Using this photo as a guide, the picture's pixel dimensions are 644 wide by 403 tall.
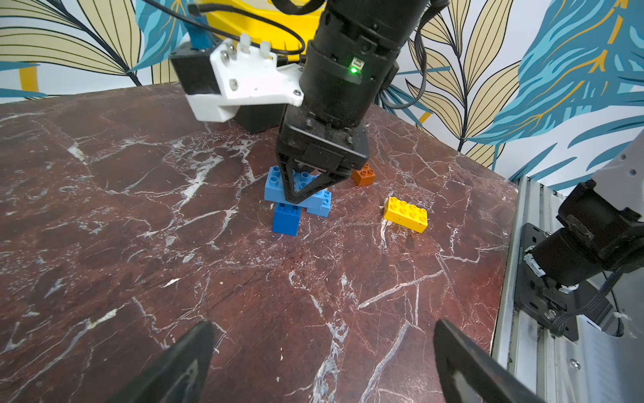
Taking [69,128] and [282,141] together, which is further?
[69,128]

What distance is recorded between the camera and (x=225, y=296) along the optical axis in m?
0.23

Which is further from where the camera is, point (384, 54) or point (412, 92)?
point (412, 92)

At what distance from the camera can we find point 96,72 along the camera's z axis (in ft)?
1.39

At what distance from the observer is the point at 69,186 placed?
0.904 ft

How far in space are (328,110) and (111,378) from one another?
0.25 metres

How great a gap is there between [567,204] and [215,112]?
0.43m

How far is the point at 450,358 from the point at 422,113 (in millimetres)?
706

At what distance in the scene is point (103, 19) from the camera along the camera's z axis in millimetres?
398

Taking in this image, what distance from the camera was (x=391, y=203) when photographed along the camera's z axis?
0.36 meters

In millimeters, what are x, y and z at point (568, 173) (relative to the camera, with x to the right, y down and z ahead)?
(582, -57, 531)

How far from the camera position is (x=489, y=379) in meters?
0.06

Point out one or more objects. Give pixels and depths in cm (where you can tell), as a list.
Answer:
- lighter blue square brick (325, 206)
- dark blue square brick (285, 220): 28.5 cm
- long yellow brick (406, 214): 35.1 cm
- orange brick (363, 175)
- long blue lego brick (277, 185)

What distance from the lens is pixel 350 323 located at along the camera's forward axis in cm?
24.3

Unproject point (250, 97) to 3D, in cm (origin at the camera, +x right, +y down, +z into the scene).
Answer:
(-5.1, -6.9, 16.2)

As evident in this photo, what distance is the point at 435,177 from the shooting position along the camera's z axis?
481 mm

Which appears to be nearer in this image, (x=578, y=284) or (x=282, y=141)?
(x=282, y=141)

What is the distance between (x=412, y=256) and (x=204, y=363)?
0.966ft
